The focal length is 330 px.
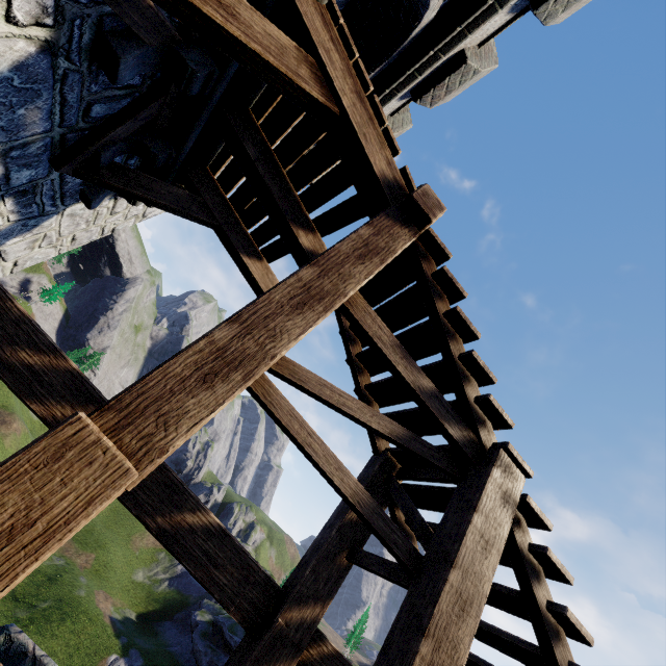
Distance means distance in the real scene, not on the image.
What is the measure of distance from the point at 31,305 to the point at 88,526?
40348 mm

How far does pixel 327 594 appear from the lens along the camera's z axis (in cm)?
298

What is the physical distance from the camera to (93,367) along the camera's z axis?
221 ft

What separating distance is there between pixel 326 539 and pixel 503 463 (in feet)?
5.84

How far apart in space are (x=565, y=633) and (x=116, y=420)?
3397mm

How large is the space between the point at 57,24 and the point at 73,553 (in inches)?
2413

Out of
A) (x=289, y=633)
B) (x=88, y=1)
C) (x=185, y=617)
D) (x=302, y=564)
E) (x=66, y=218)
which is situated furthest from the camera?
(x=185, y=617)

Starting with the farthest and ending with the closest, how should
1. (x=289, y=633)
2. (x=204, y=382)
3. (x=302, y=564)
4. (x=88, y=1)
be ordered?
(x=302, y=564) → (x=289, y=633) → (x=88, y=1) → (x=204, y=382)

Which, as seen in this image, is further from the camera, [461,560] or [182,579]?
[182,579]

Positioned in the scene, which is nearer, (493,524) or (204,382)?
(204,382)

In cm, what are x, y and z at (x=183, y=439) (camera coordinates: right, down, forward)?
(-70, 50, 156)

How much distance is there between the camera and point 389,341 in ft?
8.43

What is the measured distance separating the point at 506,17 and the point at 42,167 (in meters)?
8.24

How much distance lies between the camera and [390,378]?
3566 mm

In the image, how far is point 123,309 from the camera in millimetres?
76062

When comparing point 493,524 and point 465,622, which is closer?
point 465,622

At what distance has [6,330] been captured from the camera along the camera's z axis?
2365 millimetres

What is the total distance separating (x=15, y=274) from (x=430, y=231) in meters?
82.9

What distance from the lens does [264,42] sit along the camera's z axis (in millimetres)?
2307

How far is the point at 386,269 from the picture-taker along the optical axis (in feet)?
11.5

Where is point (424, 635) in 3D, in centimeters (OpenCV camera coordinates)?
(50, 166, 183)

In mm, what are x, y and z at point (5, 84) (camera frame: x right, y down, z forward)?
(-2392, -1814, 2434)

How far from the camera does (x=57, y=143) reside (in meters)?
3.37
